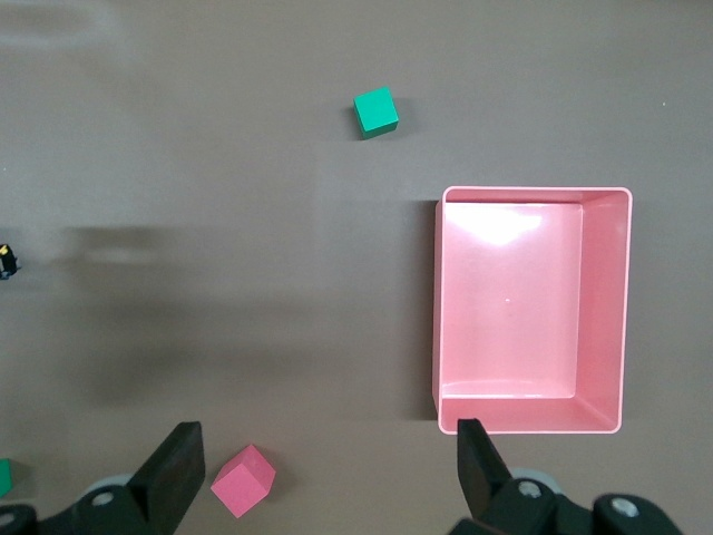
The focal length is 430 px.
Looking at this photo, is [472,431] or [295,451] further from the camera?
[295,451]

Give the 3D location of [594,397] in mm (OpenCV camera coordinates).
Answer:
(338, 184, 615)

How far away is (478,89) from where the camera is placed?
0.63 metres

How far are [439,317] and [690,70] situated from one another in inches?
20.38

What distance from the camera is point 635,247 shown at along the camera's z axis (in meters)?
0.65

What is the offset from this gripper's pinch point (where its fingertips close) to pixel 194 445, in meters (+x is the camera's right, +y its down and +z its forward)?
(-0.044, -0.001, -0.022)

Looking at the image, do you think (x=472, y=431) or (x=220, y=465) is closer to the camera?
(x=472, y=431)

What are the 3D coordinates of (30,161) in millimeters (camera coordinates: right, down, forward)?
(-490, -161, 637)

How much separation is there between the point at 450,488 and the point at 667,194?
21.98 inches

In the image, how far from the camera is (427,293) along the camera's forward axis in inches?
25.66

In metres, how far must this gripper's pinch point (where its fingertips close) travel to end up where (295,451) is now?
0.56

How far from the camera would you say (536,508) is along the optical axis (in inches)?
3.80

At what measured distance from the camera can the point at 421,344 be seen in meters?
0.66

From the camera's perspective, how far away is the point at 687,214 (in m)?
0.64

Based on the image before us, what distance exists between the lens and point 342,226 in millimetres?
645

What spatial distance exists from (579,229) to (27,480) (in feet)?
3.08

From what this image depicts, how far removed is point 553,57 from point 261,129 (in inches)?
17.35

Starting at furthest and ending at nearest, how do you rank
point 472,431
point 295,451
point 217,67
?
point 295,451 → point 217,67 → point 472,431

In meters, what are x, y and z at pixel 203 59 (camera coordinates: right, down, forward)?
(-0.228, -0.307, 0.626)

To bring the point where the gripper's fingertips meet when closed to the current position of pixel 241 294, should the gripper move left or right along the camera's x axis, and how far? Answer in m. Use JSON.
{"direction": "left", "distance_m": 0.168}

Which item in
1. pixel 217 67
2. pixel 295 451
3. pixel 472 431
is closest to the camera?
pixel 472 431

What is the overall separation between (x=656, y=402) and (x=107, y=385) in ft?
2.79

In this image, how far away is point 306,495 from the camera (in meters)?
0.68

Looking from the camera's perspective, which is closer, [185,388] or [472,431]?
[472,431]

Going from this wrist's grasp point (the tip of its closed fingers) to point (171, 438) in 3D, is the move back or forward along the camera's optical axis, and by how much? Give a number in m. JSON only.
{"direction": "back", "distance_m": 0.029}

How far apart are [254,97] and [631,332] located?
2.195 ft

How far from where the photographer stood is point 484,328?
2.145 feet
